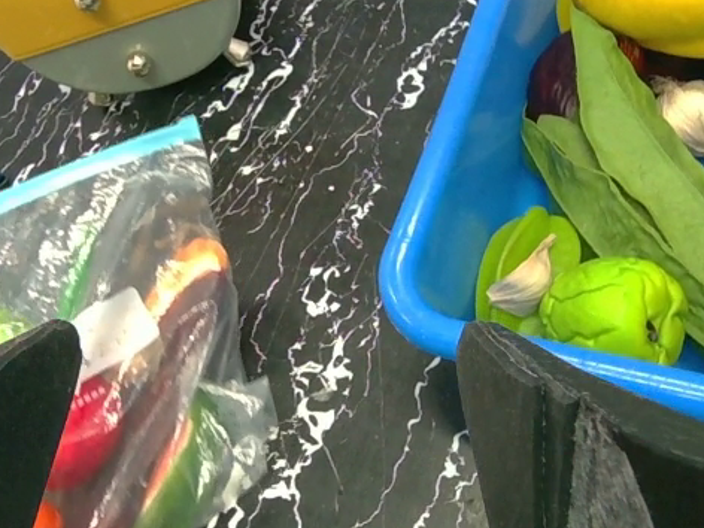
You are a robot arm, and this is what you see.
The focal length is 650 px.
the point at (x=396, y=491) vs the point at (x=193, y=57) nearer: the point at (x=396, y=491)
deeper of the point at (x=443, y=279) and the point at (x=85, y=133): the point at (x=85, y=133)
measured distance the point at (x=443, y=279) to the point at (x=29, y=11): 41.5 centimeters
